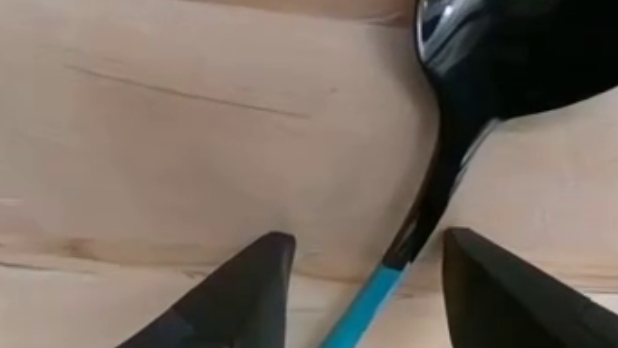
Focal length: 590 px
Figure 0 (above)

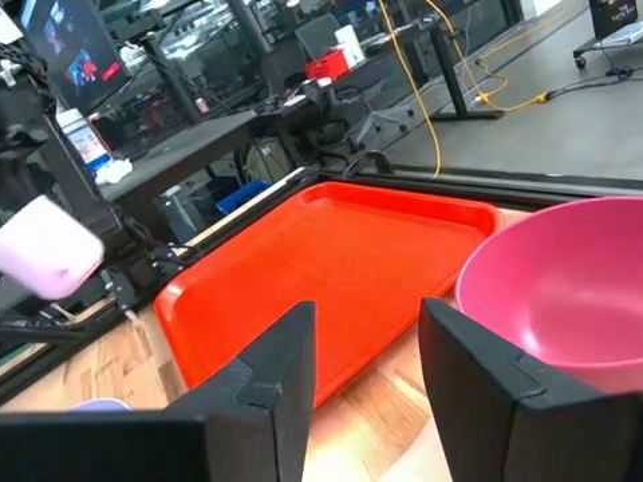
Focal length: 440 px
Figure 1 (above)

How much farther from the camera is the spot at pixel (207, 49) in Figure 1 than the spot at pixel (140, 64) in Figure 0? 368.2cm
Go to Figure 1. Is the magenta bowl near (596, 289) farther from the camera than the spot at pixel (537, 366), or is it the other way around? The magenta bowl near (596, 289)
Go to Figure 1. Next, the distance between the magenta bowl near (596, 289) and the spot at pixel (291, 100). 249.9cm
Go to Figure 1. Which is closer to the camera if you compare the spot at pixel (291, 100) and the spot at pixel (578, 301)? The spot at pixel (578, 301)
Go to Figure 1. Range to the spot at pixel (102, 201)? 67.9cm
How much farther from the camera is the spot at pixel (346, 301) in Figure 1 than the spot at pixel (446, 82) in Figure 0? 39.7cm
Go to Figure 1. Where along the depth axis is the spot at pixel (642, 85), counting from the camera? 284.5cm
